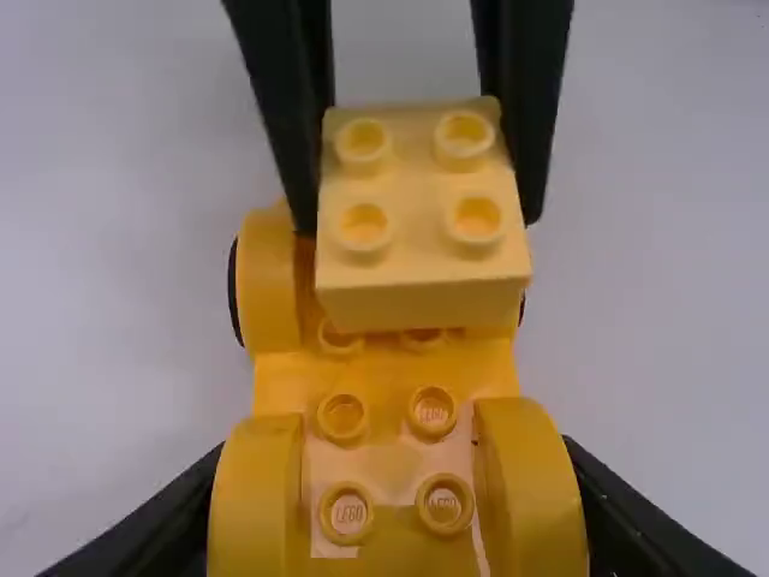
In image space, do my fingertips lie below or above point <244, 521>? Above.
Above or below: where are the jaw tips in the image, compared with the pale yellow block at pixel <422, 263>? Below.
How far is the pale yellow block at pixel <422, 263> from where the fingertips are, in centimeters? 4.6 centimeters.
